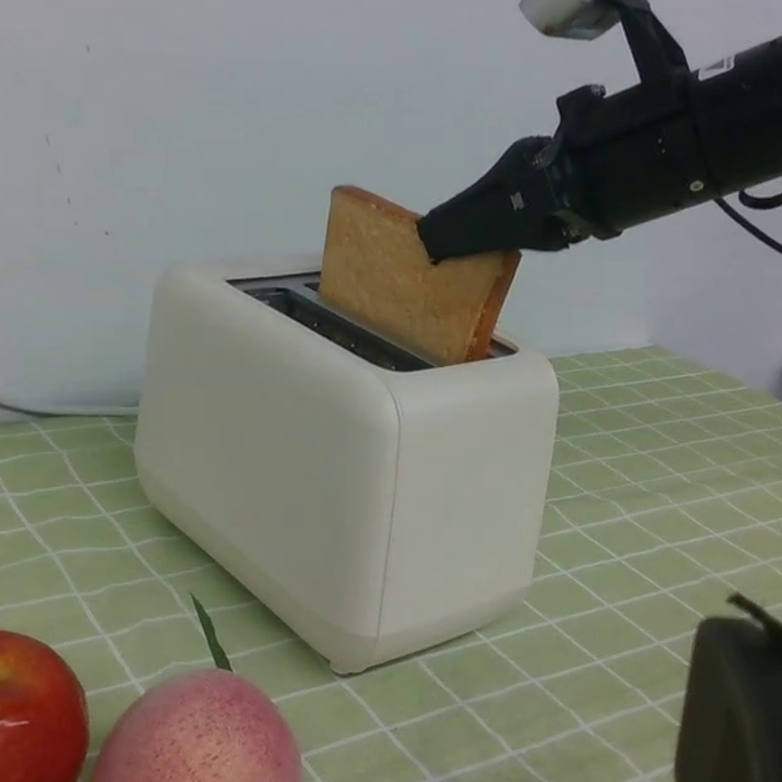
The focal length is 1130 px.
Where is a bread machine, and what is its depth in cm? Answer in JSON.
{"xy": [342, 461], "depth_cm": 52.2}
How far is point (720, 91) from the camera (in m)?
0.477
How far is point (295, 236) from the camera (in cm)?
88.2
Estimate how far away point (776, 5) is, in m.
1.046
